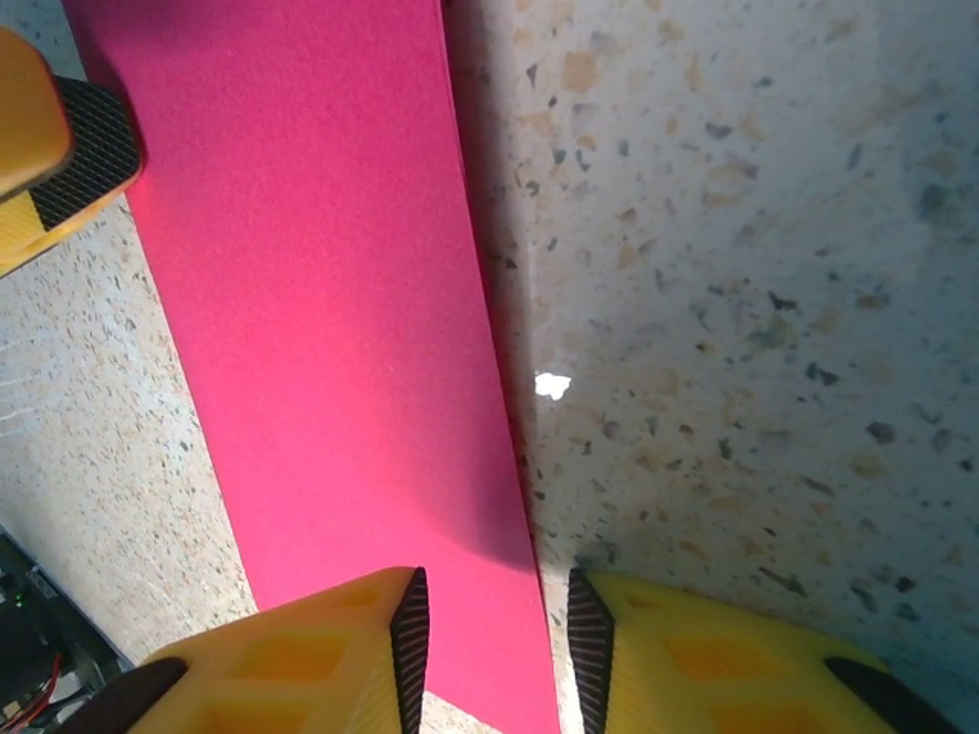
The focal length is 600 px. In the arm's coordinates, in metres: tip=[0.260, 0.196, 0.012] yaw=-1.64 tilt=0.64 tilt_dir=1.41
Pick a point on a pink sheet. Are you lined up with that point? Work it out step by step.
Pink sheet: pixel (297, 202)
Going straight down, the gripper lands at: (521, 574)
Error right in the picture ≈ -0.041 m
Error up in the picture ≈ 0.056 m
Picture right, in the arm's axes = (cos(yaw), sin(yaw)) = (cos(-1.64), sin(-1.64)) = (-0.069, -0.998)
Picture up, in the arm's axes = (-sin(yaw), cos(yaw)) = (0.998, -0.069)
Move = error right · picture right + error up · picture up = -0.041 · (-0.069, -0.998) + 0.056 · (0.998, -0.069) = (0.059, 0.037) m
New position = tip + move = (0.260, 0.196) + (0.059, 0.037) = (0.319, 0.233) m
Length of the move = √(0.059² + 0.037²) = 0.070 m
Lined up (within 0.02 m)? 0.070 ≥ 0.02, so no
